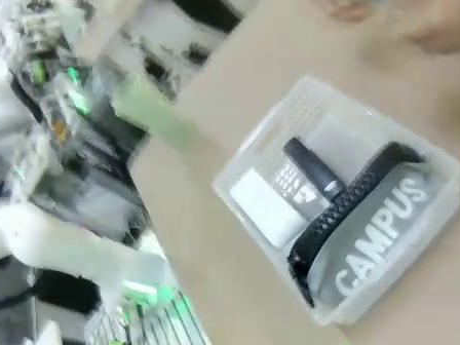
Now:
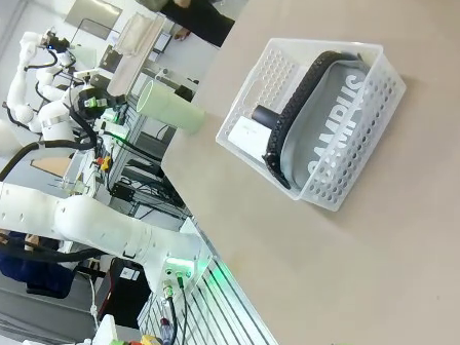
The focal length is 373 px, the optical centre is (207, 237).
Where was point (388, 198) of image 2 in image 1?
[415, 332]
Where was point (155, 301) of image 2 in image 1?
[107, 316]
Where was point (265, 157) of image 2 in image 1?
[290, 260]
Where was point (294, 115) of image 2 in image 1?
[337, 222]
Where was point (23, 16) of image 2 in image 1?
out of view
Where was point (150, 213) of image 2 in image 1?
[104, 194]
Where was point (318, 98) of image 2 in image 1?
[368, 201]
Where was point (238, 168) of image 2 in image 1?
[230, 217]
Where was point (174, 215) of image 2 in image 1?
[129, 199]
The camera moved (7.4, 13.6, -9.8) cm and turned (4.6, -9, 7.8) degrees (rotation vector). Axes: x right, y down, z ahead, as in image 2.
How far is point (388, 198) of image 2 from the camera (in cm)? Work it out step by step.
Same point in image 1: (415, 332)
Lens distortion: too large to triangulate
Depth ≈ 39.2 cm
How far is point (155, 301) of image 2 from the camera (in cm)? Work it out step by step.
Same point in image 1: (107, 316)
Lens distortion: too large to triangulate
Depth ≈ 114.4 cm
